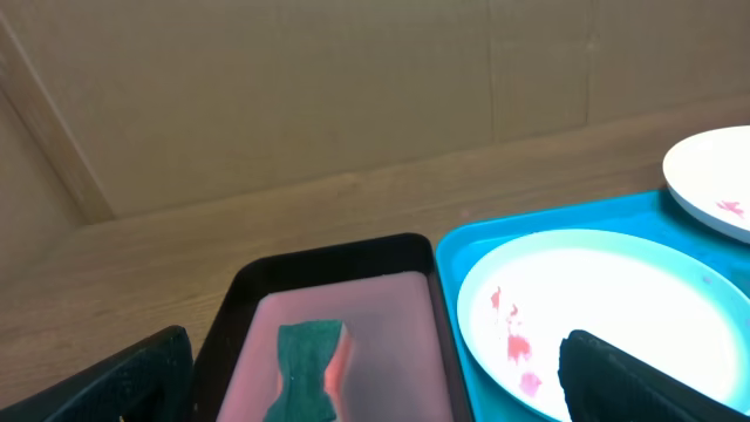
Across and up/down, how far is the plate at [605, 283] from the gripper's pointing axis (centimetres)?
Right by 18.9 centimetres; down by 11.7 centimetres
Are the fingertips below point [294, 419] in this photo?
No
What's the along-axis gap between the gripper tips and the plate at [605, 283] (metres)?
~0.184 metres
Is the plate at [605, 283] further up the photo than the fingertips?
Yes
